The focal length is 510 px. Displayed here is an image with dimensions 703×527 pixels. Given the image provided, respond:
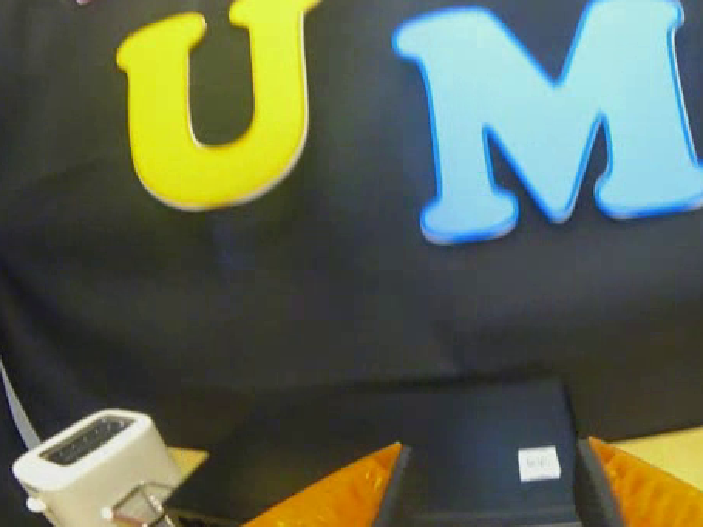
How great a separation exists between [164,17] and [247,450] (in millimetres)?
603

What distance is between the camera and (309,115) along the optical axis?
1.771ft

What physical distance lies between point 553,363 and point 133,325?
56.8 centimetres

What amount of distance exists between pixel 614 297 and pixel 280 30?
0.53 metres

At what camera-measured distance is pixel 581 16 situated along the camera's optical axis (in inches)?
17.15

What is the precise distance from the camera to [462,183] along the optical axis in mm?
510

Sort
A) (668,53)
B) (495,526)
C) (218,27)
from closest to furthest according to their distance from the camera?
(495,526), (668,53), (218,27)

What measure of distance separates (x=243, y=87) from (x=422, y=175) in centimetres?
25.2

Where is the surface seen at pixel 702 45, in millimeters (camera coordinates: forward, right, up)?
(398, 378, 285)

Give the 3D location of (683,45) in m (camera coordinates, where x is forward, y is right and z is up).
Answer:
(0.405, 0.355, 0.282)

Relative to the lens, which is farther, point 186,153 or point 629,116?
point 186,153

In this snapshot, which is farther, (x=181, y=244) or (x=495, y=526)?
(x=181, y=244)

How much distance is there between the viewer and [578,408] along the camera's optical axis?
1.725ft

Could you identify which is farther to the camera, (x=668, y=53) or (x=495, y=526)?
(x=668, y=53)

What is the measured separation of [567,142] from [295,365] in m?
0.44

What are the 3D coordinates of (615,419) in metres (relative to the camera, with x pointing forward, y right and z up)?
(0.516, 0.313, -0.227)

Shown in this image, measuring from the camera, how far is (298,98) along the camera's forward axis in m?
0.54

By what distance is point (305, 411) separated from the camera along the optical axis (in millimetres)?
494

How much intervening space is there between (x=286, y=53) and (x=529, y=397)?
19.62 inches

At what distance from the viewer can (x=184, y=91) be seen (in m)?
0.57

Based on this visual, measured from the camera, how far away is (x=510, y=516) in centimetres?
26.3

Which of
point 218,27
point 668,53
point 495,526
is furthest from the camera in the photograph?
point 218,27

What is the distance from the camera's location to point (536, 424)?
37.0 cm
